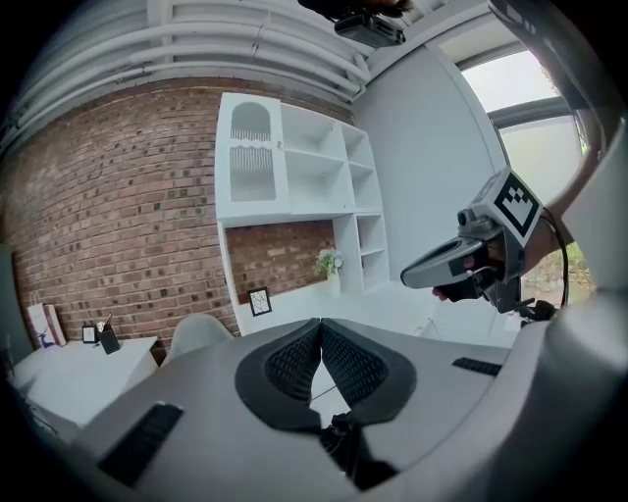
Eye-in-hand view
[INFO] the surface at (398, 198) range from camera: 117.1cm
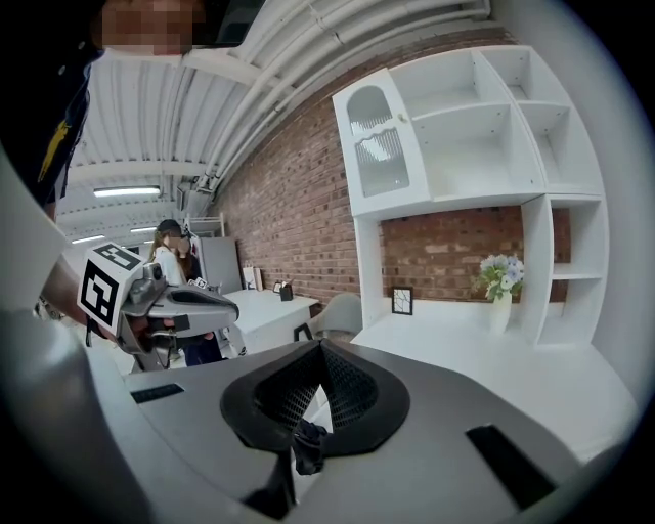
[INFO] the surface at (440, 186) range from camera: 55.5cm
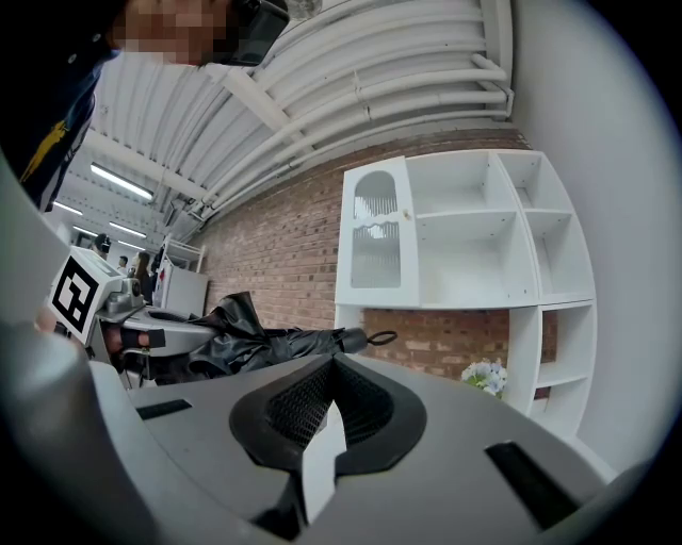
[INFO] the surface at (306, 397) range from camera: 7.0cm
